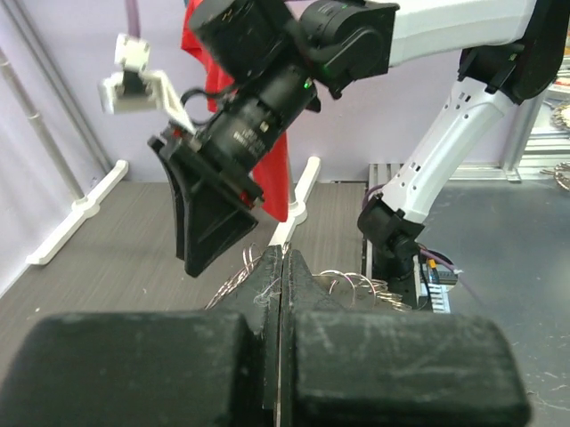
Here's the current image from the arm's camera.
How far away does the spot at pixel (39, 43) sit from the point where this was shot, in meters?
0.760
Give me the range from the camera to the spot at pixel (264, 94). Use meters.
0.294
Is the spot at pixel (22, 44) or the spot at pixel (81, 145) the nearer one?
spot at pixel (22, 44)
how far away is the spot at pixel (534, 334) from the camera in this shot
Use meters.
0.490
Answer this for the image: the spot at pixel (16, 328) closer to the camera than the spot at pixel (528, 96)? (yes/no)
no
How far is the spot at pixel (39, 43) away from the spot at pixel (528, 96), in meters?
0.933
